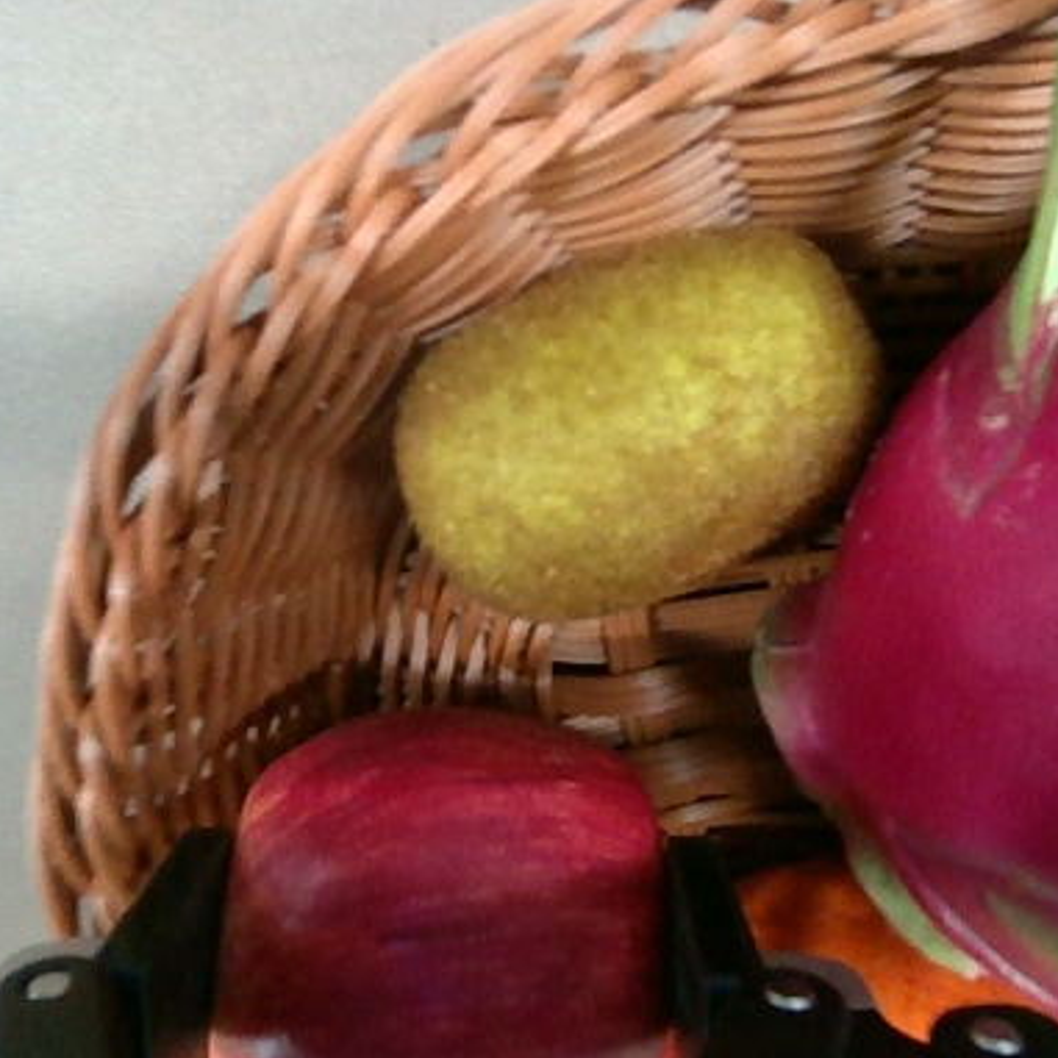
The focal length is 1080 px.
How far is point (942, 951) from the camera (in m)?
0.151
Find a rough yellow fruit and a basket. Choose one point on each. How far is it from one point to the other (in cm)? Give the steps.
Rough yellow fruit: pixel (631, 420), depth ≈ 13.5 cm
Basket: pixel (176, 562), depth ≈ 14.7 cm
Gap across the image ≈ 6.4 cm
Depth gap = 14.7 − 13.5 = 1.2 cm
Straight-line distance = √(gap across the image² + depth gap²) = √(6.4² + 1.2²) = 6.5 cm
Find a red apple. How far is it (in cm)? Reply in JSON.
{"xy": [445, 881], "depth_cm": 13.5}
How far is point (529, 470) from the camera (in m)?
0.138
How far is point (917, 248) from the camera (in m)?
0.168
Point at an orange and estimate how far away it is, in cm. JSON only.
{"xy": [840, 928], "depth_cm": 16.9}
